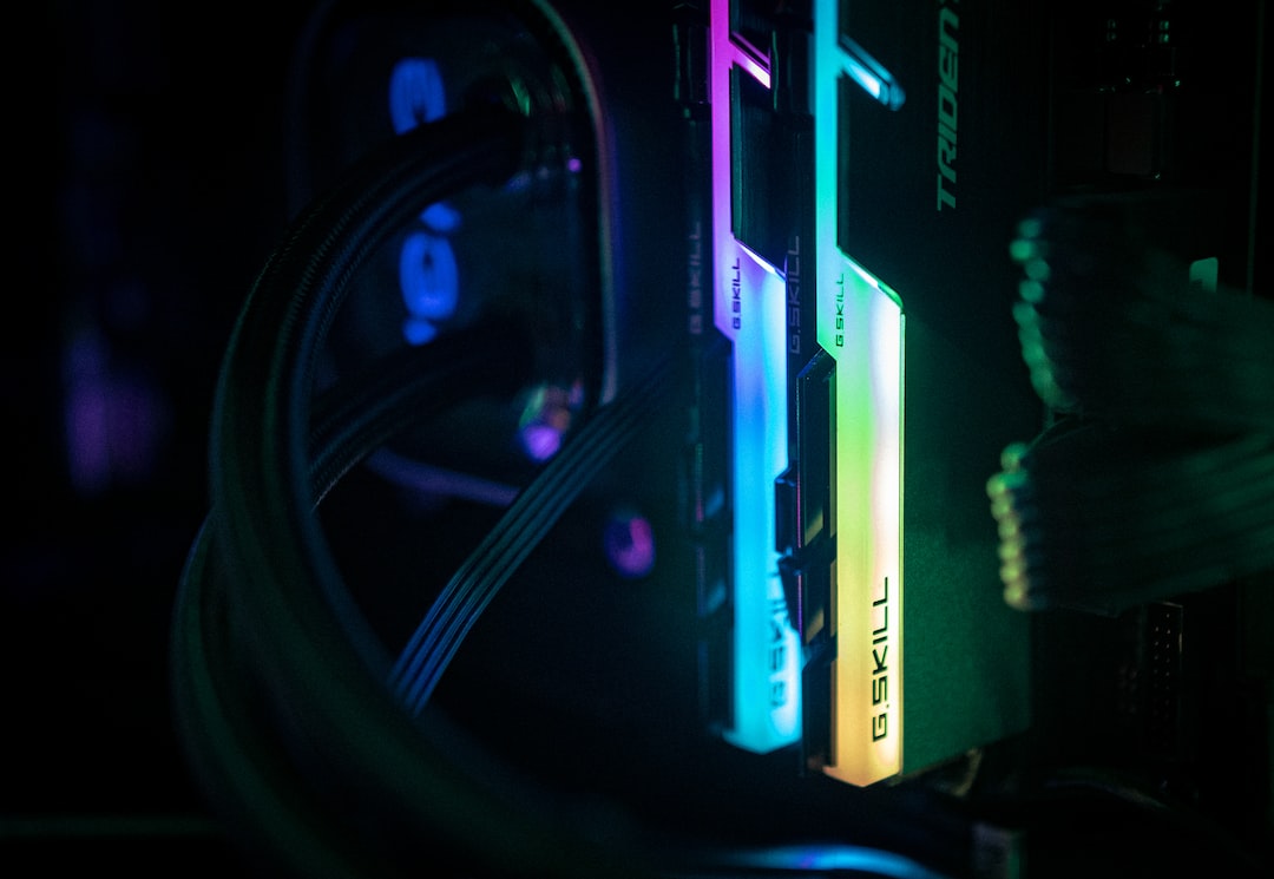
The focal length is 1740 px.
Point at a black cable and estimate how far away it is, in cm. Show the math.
Position in the image: (520, 537)
Edges: (395, 689), (663, 363)
Size in pixels = sqrt((663 - 395)^2 + (689 - 363)^2) = 422 px
Physical size: about 5.0 cm
Distance = focal length * physical size / size in pixels = 1740 * 5.0 / 422 = 20.6 cm
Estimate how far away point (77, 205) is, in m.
0.253
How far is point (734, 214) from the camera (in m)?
0.202
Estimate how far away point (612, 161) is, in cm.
22.4
